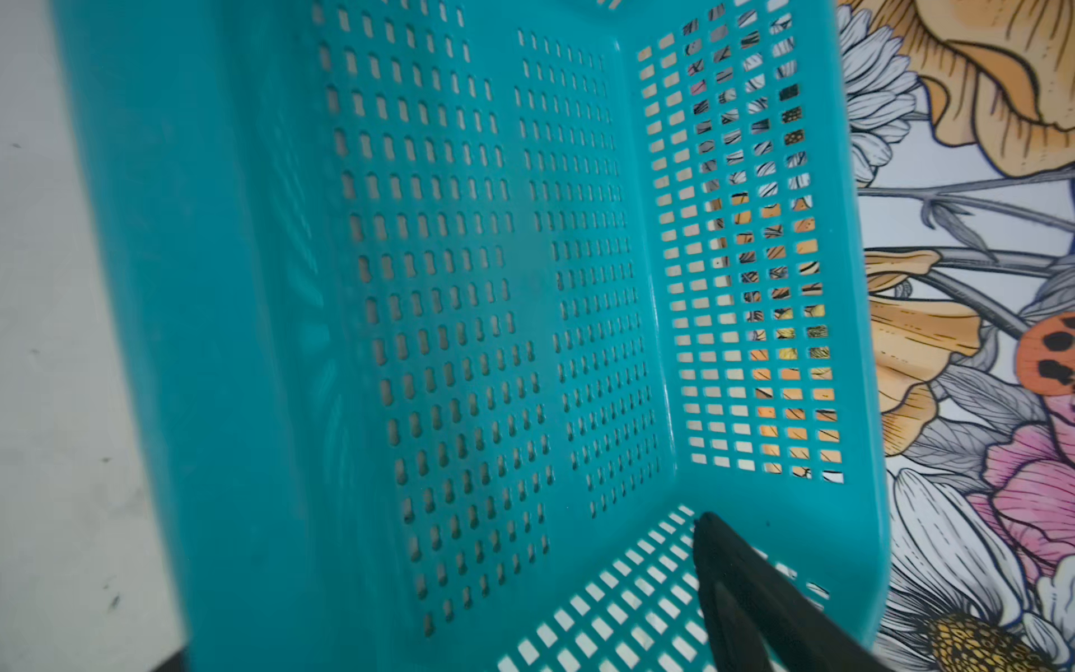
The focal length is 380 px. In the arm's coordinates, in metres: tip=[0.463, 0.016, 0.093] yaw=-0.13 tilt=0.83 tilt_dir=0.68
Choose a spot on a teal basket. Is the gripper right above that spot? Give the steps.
Teal basket: at (483, 253)
Spot straight below the gripper: (417, 478)
Gap right in the image: about 0.027 m
Gap up in the image: about 0.087 m
Image right, in the arm's axes = (cos(yaw), sin(yaw)) = (cos(-0.13), sin(-0.13)) = (0.992, -0.130)
Image up, in the arm's axes = (-sin(yaw), cos(yaw)) = (0.130, 0.992)
Move = gap right * image right + gap up * image up = 0.027 * (0.992, -0.130) + 0.087 * (0.130, 0.992) = (0.038, 0.083) m
Target = tip + move = (0.463, 0.016) + (0.038, 0.083) = (0.501, 0.099) m
Distance to move = sqrt(0.038^2 + 0.083^2) = 0.091 m
Lined up (within 0.02 m)? 0.091 >= 0.02, so no
